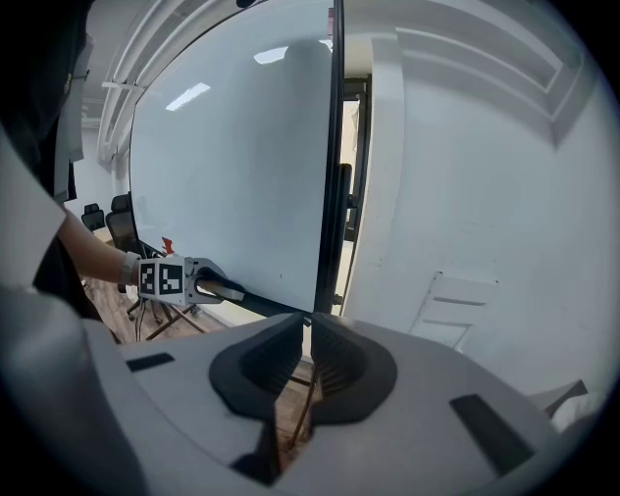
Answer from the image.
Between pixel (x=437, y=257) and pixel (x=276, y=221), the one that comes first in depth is pixel (x=276, y=221).
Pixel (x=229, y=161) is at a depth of 10.6 inches.
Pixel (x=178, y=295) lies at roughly 8.3 inches from the camera.
